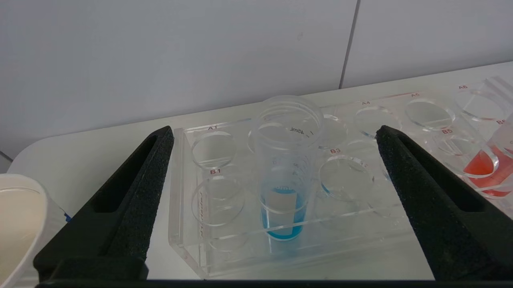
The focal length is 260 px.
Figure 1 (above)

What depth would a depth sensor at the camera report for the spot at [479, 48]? 31.0 centimetres
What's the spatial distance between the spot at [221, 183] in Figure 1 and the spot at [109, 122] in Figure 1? 19.6 centimetres
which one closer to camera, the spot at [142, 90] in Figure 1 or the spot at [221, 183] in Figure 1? The spot at [221, 183] in Figure 1
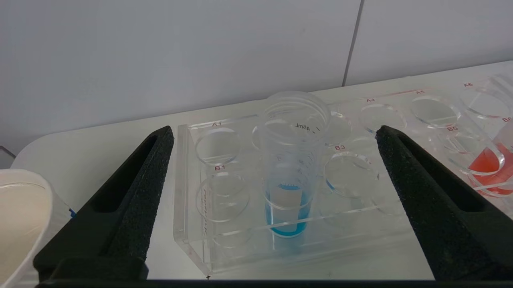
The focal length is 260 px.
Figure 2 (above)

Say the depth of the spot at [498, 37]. 30.2 centimetres
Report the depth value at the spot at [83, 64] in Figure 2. 24.1 centimetres
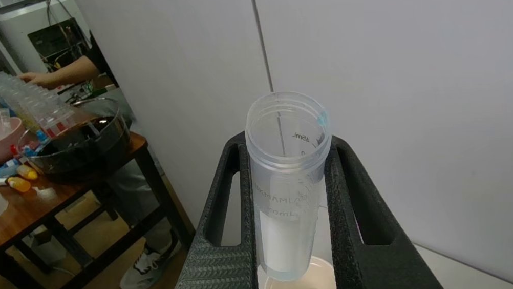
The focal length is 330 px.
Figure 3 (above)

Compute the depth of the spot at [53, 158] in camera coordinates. 68.8 centimetres
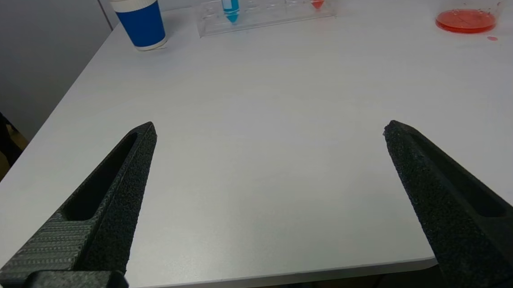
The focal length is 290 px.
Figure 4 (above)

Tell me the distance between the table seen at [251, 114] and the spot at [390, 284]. 21.0 centimetres
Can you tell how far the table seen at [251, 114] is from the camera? 33.6 centimetres
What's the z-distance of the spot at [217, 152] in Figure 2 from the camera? 17.6 centimetres
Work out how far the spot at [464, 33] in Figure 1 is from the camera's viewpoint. 28.9 centimetres
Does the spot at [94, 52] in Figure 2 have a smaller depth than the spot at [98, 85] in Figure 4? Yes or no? Yes
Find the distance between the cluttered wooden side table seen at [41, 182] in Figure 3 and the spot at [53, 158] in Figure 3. 13.8 centimetres
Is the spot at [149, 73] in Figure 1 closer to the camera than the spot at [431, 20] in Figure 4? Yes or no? Yes
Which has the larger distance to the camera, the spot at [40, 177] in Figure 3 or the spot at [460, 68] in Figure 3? The spot at [40, 177] in Figure 3
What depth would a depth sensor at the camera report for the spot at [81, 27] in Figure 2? 21.7 centimetres
